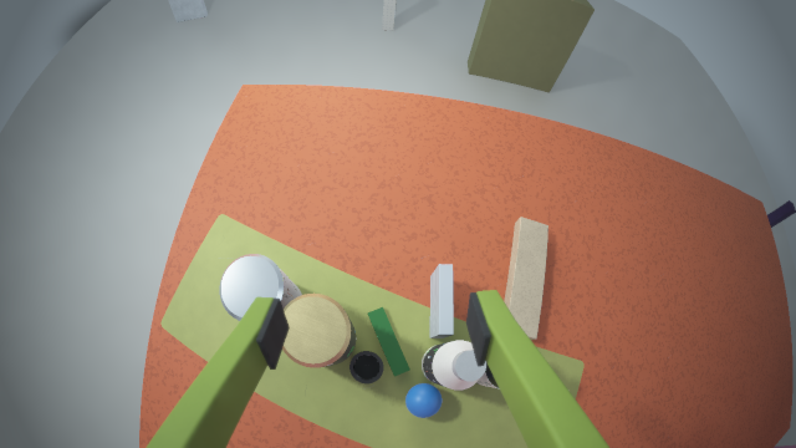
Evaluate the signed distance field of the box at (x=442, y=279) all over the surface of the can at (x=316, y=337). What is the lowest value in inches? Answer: 3.7 in
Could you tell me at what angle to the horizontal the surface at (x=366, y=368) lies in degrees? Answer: 1 degree
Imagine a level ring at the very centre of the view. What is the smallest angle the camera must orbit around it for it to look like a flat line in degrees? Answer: 65 degrees
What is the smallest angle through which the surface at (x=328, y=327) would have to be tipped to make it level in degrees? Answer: 0 degrees
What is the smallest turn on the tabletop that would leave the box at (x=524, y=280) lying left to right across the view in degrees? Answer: 74 degrees
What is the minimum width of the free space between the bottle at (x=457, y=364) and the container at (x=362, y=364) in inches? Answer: 1.9 in
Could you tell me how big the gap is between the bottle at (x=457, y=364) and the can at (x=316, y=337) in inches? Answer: 3.4 in
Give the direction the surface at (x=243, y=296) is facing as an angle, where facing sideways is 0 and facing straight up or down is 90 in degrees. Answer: 90 degrees
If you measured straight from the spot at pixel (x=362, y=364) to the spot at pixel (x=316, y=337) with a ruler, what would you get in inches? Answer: 4.6 in
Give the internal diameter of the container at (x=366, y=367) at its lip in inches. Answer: 1.3 in
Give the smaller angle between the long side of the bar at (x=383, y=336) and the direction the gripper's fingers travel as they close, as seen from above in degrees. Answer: 69 degrees
